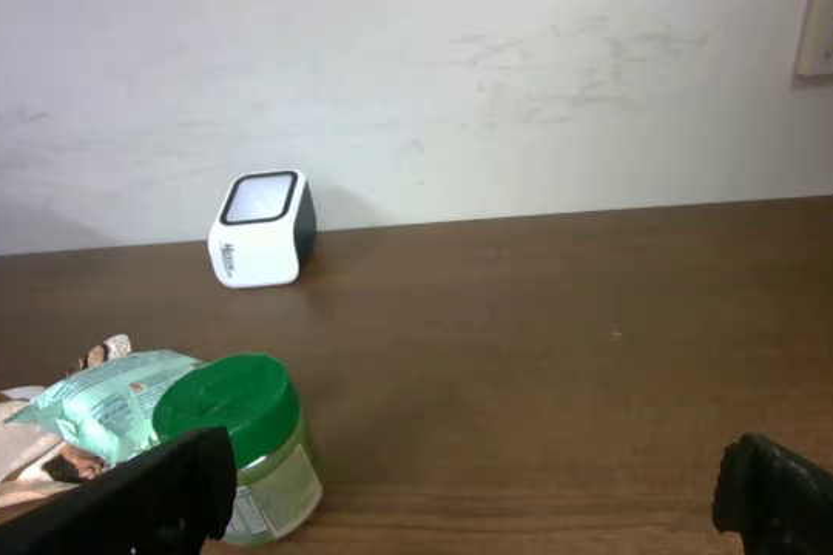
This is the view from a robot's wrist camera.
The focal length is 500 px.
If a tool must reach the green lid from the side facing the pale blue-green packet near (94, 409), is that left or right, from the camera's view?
Left.
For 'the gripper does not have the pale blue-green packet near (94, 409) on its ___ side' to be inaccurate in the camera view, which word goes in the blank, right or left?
Left.
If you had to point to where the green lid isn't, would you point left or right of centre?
Right.
